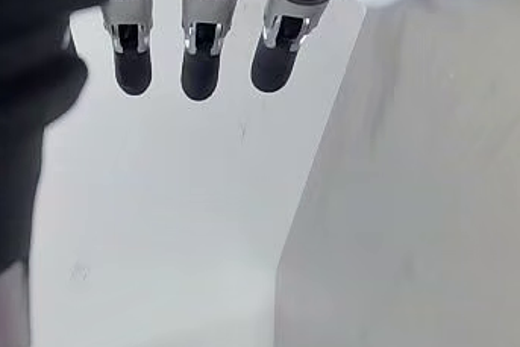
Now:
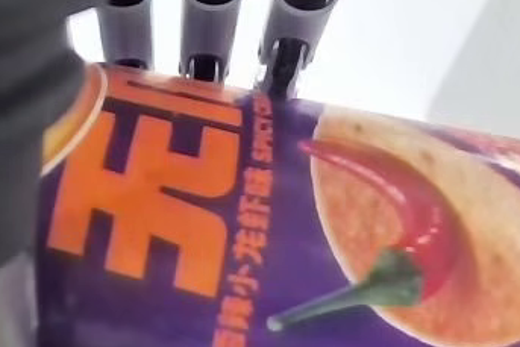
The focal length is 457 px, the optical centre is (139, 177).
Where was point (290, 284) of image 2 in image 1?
out of view
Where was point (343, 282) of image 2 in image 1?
out of view
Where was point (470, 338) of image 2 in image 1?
out of view
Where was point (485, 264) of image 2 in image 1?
out of view
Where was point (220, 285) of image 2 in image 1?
out of view
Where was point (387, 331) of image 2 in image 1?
out of view
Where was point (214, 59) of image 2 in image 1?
on the gripper
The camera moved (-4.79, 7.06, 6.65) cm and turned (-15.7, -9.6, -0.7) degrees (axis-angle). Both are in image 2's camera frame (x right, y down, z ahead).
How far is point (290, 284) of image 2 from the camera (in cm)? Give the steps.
Match in image 1: out of view, so can't triangulate
Depth by eye ≈ 8.7 cm
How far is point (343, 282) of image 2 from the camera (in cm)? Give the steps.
Match in image 1: out of view, so can't triangulate
Depth by eye ≈ 8.7 cm
